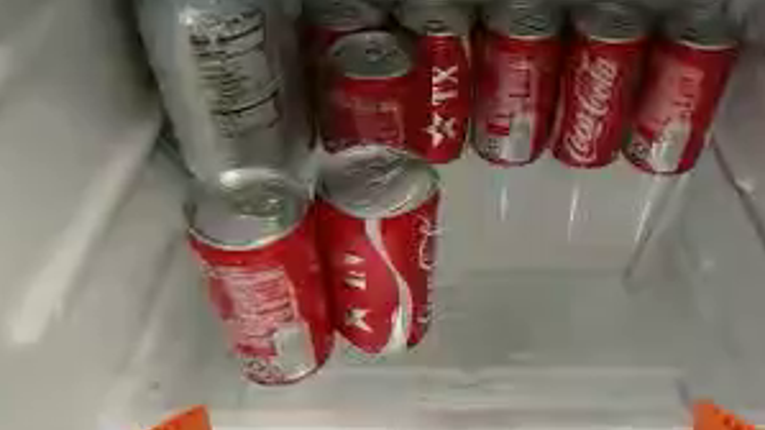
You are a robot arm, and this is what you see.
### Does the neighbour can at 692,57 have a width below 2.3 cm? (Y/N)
N

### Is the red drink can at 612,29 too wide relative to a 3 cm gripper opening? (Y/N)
Y

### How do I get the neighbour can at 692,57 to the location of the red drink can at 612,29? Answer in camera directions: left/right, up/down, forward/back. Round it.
left by 5 cm; up by 2 cm; forward by 1 cm

